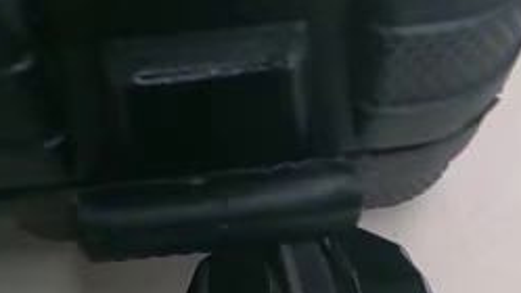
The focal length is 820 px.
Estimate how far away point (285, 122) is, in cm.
7.7
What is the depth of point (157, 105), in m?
0.074
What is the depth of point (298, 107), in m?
0.077
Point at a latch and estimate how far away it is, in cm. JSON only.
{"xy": [214, 208], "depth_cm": 7.9}
